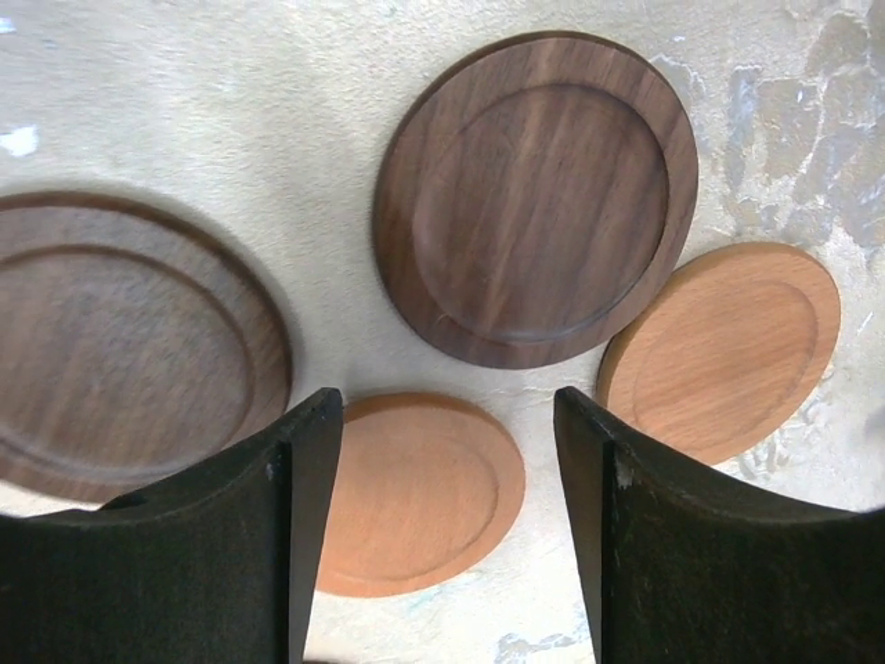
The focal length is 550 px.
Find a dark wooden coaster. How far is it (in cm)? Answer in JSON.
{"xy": [535, 194], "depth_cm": 13.9}
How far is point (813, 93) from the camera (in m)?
0.149
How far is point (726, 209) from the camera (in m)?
0.161
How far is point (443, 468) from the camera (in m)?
0.178
